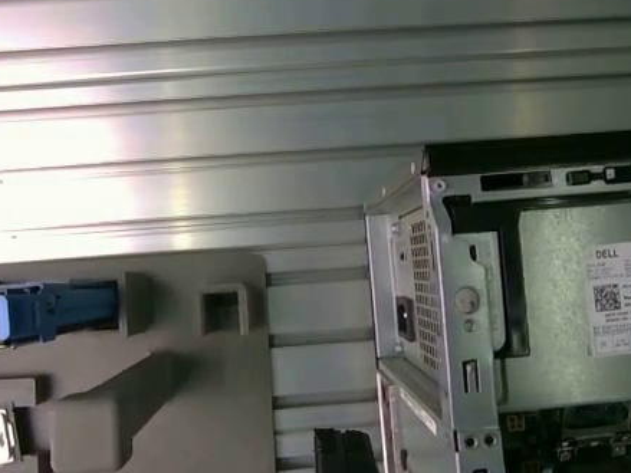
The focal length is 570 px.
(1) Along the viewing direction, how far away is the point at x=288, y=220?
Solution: ~374 mm
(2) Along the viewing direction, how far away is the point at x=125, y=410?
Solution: ~237 mm
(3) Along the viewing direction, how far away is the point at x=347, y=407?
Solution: ~369 mm
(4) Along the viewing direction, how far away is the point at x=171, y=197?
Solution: ~372 mm
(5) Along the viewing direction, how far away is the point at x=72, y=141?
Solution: ~371 mm
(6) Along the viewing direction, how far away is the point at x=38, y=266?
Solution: ~362 mm
